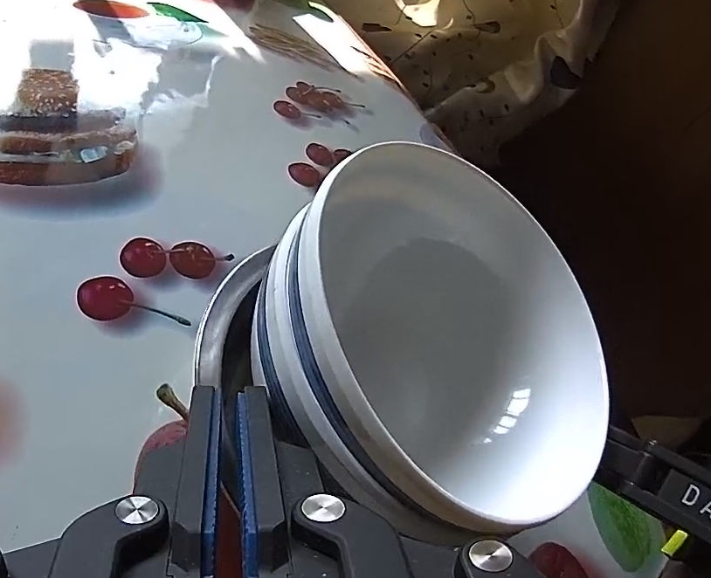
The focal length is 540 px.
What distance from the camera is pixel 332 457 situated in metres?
0.11

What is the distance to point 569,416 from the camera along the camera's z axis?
156 millimetres

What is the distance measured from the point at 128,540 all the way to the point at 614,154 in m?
1.04

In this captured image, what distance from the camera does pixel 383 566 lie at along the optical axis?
0.07m

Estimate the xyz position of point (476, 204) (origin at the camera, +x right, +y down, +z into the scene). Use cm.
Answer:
(4.0, -2.6, 17.0)

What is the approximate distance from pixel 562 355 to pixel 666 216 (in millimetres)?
892

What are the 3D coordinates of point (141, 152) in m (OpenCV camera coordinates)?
(-0.095, -0.062, 0.222)

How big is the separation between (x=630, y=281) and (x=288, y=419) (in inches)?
39.34

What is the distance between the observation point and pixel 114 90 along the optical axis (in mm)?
236

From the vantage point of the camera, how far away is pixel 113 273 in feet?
0.59

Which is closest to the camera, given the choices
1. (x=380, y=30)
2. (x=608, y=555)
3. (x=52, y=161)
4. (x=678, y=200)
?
(x=52, y=161)

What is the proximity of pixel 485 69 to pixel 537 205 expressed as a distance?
0.43 metres

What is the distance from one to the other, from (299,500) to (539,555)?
0.19 m

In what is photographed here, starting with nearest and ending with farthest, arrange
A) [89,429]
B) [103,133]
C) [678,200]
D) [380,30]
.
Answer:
[89,429] < [103,133] < [380,30] < [678,200]

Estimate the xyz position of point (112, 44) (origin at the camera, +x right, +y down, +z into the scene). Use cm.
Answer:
(-13.1, -13.8, 25.6)

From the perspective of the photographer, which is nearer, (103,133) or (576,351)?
(576,351)

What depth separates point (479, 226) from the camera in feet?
0.57

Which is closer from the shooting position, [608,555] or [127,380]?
[127,380]

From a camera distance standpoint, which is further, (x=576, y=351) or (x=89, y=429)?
(x=576, y=351)

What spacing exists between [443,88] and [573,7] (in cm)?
19.8

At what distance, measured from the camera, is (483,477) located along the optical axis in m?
0.16

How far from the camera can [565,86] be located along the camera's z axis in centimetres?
62.1

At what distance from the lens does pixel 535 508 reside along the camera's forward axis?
0.421 ft
